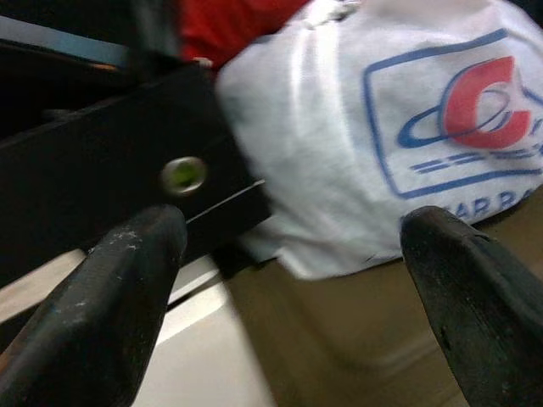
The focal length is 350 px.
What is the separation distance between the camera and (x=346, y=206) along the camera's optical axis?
223mm

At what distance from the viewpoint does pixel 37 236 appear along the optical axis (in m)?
0.189

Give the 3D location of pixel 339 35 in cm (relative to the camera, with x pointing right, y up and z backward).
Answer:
(4.6, 11.8, -24.4)

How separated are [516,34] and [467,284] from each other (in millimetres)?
240

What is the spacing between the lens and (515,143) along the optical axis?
0.221 metres

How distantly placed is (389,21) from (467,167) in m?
0.109

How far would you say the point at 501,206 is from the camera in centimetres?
23.7

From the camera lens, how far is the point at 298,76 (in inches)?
9.74

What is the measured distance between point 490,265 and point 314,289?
214 mm

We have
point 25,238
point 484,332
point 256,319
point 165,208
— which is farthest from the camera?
point 256,319

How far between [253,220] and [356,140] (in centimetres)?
9.1

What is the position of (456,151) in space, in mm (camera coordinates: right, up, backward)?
(119, 33, -225)

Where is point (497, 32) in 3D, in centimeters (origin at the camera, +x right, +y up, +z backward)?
(13.6, 10.3, -21.0)

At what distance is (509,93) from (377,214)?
10.8 centimetres

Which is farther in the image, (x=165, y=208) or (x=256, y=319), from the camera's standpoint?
(x=256, y=319)

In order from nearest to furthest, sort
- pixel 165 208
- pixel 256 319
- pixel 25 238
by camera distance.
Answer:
1. pixel 165 208
2. pixel 25 238
3. pixel 256 319

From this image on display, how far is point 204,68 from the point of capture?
8.34 inches

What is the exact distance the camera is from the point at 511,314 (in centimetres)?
5.9

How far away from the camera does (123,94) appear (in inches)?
7.50

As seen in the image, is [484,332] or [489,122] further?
[489,122]

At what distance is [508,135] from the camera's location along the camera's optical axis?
219 mm

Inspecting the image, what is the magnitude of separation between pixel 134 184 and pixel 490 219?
26.7 centimetres
